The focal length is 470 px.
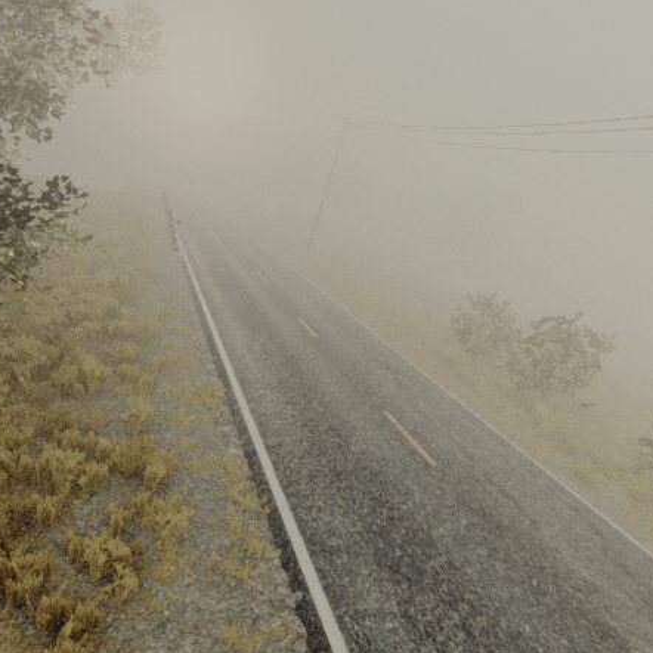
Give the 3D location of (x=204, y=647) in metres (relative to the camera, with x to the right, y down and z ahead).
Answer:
(-1.25, 3.30, 5.07)

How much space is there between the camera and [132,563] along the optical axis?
227 inches

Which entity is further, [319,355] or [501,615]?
[319,355]

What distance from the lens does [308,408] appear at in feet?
35.3

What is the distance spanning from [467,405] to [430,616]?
371 inches

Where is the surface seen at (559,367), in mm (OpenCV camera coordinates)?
(8158, 1394, 16559)

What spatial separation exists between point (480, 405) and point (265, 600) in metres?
11.3

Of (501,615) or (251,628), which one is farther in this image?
(501,615)

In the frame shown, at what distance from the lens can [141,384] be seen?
9.84 metres

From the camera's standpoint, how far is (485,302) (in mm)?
22454

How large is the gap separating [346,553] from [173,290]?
43.7 feet

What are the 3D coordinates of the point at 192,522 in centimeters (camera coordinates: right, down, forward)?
(-184, 269, 671)

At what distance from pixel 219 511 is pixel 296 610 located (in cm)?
187

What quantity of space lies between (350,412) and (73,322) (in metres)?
7.47

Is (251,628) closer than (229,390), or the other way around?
(251,628)

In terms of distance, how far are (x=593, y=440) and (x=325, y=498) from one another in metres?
10.6

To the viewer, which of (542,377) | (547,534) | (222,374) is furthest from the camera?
(542,377)

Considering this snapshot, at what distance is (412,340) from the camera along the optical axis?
21.4 m

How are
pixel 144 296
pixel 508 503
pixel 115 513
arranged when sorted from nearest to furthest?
pixel 115 513 → pixel 508 503 → pixel 144 296

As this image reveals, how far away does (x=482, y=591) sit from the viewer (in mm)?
6695

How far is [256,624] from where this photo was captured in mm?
5504
